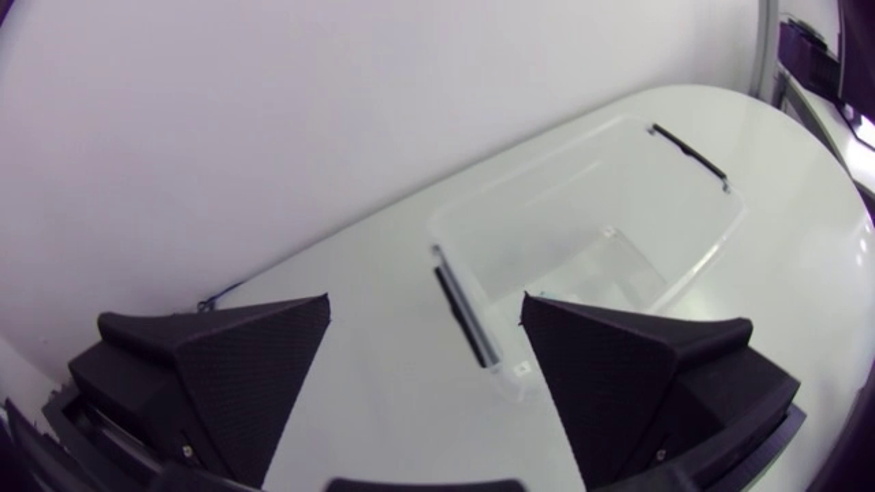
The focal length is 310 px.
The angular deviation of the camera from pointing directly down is 40°.
